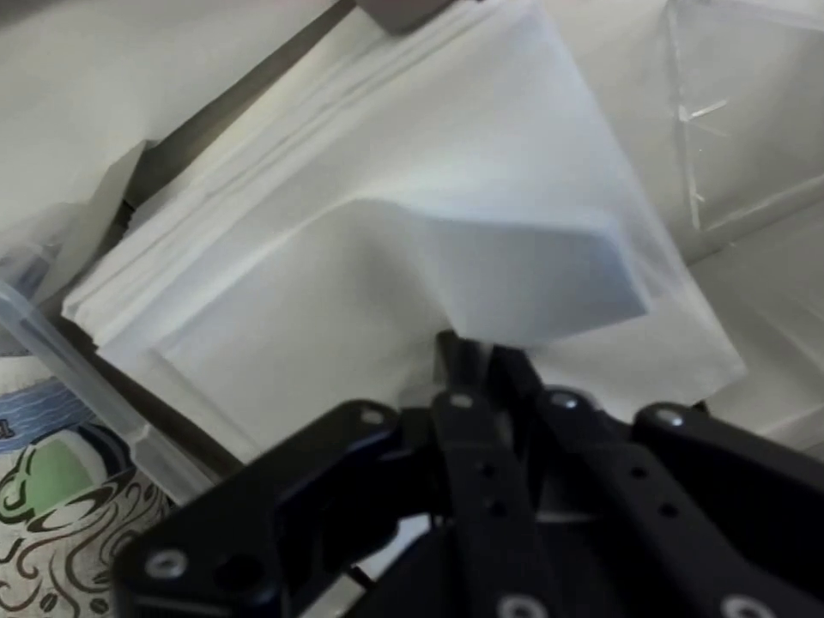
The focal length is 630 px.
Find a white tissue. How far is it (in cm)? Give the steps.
Position in the image: (536, 265)
Edges: (171, 406), (624, 153)
Apparent size = sqrt((624 - 171)^2 + (406 - 153)^2) = 519 px
Actual size: about 12.8 cm
Distance from the camera = focal length * actual size / apparent size = 630 * 12.8 / 519 = 15.5 cm
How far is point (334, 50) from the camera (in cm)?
22.1
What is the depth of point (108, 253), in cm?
16.4
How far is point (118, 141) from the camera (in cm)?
24.4
